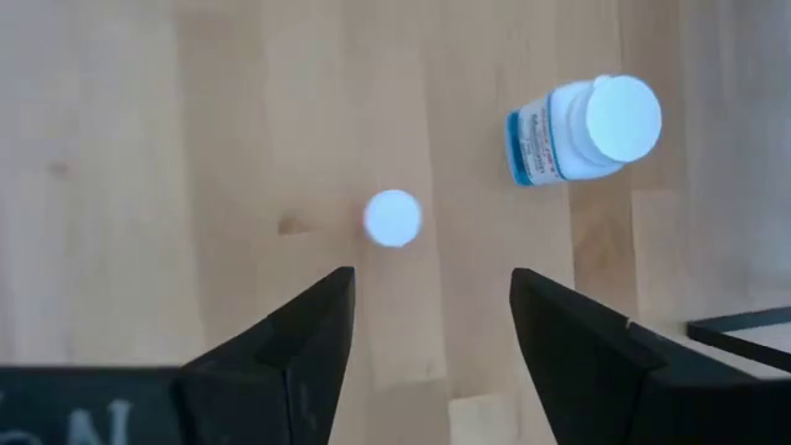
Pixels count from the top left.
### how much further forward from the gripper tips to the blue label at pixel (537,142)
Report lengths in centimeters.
about 12.1 centimeters

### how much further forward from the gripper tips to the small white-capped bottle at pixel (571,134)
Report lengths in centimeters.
about 9.3 centimeters

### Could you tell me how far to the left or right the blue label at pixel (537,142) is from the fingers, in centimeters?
6.7 centimeters right

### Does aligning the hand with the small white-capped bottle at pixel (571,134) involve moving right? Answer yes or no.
yes

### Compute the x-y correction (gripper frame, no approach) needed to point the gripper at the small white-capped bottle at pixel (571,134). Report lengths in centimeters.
7.3 centimeters right; 2.7 centimeters up

